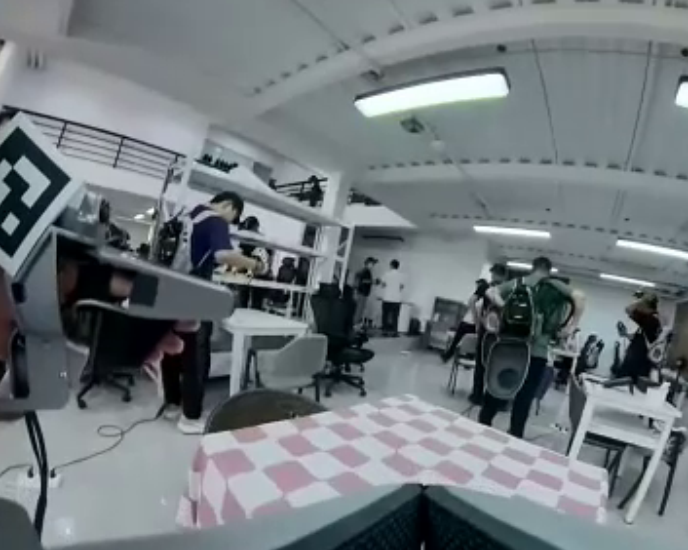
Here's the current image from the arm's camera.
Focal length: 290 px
What depth does the camera see the spot at pixel (433, 149) at? Report lengths in feet. A rough figure will do. Leave out the unit.
Answer:
11
Compute the depth of the spot at pixel (616, 225) in camera coordinates. Report lengths in feet. A rough figure will do. Leave out the unit.
Answer:
10
Work out how far the spot at pixel (632, 353) is from the camera's viewpoint. Report lengths in feet. A rough figure will do. Leave out the unit.
Answer:
6
Give me the depth of the spot at pixel (562, 155). Report lengths in feet. A rough figure will do. Leave out the unit.
Answer:
8
Distance of the spot at pixel (507, 168) from the lens? Report lengths in feet. A rough figure will do. Leave out the unit.
Answer:
10
